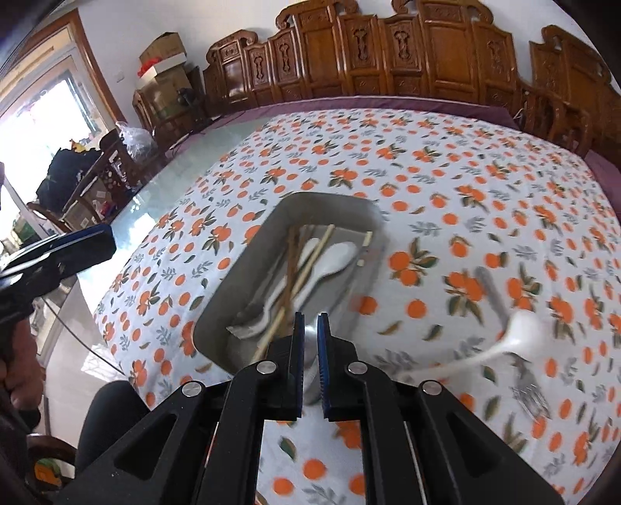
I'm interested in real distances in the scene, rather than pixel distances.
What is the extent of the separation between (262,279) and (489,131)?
0.60 meters

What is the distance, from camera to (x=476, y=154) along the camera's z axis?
1.117ft

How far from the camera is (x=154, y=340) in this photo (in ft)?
0.88

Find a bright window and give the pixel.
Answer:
[42,116]

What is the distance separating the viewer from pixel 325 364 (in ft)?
0.28

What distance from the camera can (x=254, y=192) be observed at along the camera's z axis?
416 millimetres

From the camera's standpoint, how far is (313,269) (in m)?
0.26

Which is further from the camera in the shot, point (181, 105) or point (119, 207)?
point (181, 105)

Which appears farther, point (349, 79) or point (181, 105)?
point (181, 105)

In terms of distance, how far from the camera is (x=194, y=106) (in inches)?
55.63

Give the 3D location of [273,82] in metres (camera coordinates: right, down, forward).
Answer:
(-0.230, -1.169, 1.220)

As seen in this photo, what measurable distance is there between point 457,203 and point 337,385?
1.015 ft

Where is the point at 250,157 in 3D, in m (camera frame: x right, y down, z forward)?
(-0.140, -0.252, 0.526)

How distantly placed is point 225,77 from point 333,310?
1.93 meters

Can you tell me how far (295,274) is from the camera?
265mm

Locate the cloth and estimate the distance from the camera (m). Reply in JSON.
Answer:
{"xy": [427, 163], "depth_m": 0.350}

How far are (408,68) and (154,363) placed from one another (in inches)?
56.13

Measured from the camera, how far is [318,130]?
0.53 metres

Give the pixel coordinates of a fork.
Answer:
(532, 396)

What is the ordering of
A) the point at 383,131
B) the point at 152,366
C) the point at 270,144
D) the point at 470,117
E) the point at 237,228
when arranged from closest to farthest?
1. the point at 152,366
2. the point at 237,228
3. the point at 383,131
4. the point at 270,144
5. the point at 470,117
